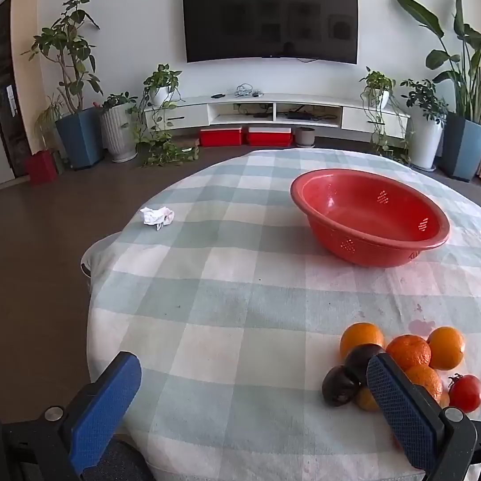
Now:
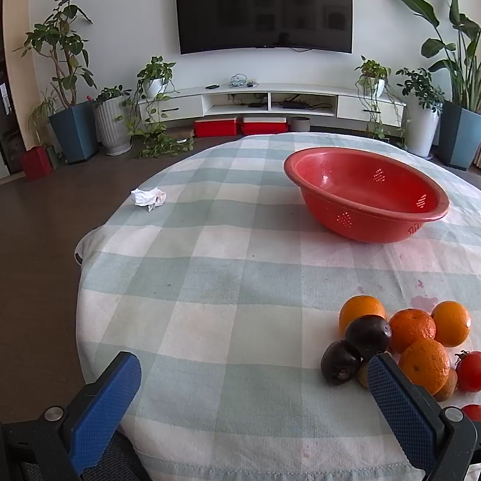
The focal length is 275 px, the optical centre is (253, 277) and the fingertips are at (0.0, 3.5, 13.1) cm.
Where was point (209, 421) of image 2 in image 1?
[218, 438]
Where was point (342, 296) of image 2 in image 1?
[344, 320]
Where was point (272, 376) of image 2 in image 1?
[277, 398]
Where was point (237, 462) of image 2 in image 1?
[243, 476]
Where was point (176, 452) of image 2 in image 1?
[187, 467]
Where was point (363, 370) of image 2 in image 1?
[361, 392]
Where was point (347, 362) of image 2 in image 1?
[347, 386]
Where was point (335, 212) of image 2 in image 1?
[339, 238]
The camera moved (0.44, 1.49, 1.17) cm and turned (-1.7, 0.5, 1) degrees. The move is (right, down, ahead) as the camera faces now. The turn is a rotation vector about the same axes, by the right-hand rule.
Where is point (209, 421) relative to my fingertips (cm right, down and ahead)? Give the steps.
Same point in image 1: (218, 438)
Lens distortion: noticeable, but triangulation still works here
Corrected for the turn = (218, 438) rotated by (1.7, -0.5, -1) degrees = (219, 428)
Shift in x = 219 − 209 = 10 px
Pixels from centre = 219 − 253 = -34 px
Depth = (focal length × move right − pixels from centre × move ahead) ÷ shift = (275 × 0.44 − (-34) × 1.17) ÷ 10 = (121 − (-39.78)) ÷ 10 = 160.78 ÷ 10 = 16.1 cm
Right of the camera ≈ -2.9 cm
Down from the camera ≈ 9.5 cm
Offset = (right, down, depth) − fingertips = (-2.9, 9.5, 16.1) − (0.0, 3.5, 13.1) = (-2.9, 6.0, 3.0) cm
Is that point where the fingertips would close? no
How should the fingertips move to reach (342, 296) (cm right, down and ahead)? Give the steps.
Same point in image 1: (344, 320)
Lens distortion: too large to triangulate
Estimated depth ≈ 23.1 cm
Right of the camera ≈ 7.8 cm
Down from the camera ≈ 1.7 cm
Offset = (right, down, depth) − fingertips = (7.8, 1.7, 23.1) − (0.0, 3.5, 13.1) = (7.8, -1.8, 10.0) cm
Is that point where the fingertips would close? no
